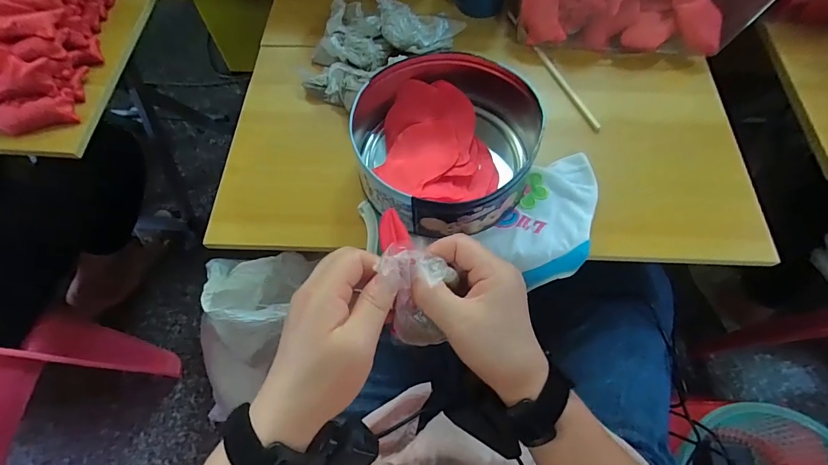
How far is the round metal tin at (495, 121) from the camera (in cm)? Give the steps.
Endpoints: (348, 132), (543, 132)
Real size ≈ 21.0 cm
Apparent size = 543 - 348 = 195 px
Focal length ≈ 410 px
Depth = focal length * real size / apparent size = 410 * 21.0 / 195 = 44.2 cm
